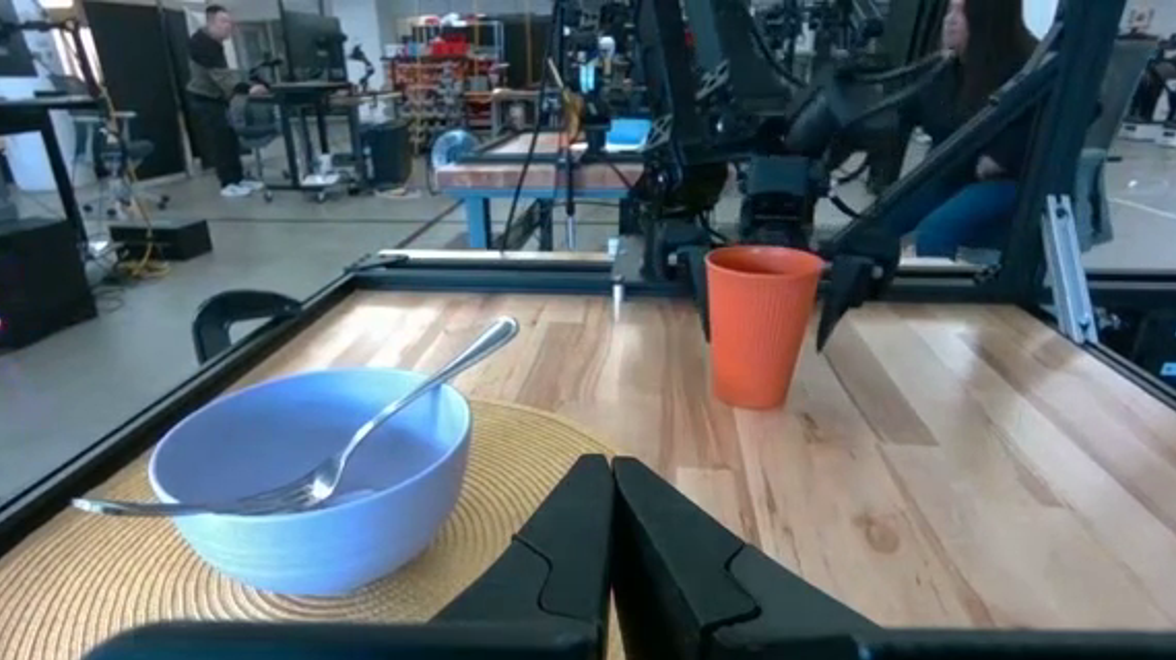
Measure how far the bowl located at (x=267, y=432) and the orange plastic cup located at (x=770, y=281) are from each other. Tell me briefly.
Close to 34.9 cm.
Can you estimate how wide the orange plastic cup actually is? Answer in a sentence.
It measures about 7.0 cm.
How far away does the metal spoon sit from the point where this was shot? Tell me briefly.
Roughly 37.9 cm.
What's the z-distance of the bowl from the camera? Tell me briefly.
Depth: 39.5 cm.
